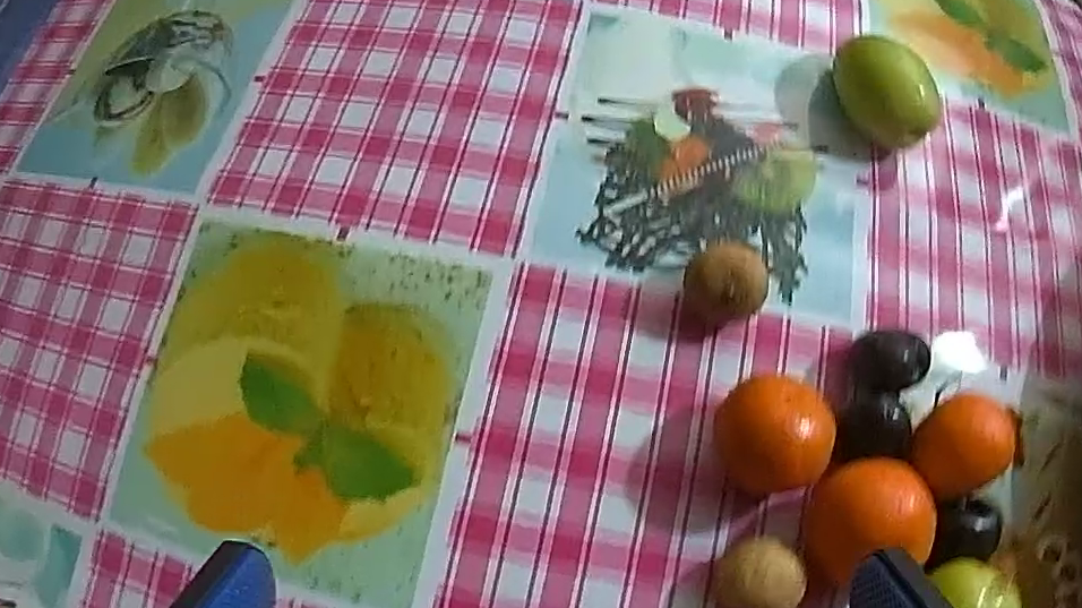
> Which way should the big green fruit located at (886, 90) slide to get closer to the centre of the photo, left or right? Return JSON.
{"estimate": "left"}
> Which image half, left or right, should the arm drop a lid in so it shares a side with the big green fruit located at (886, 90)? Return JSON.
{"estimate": "right"}
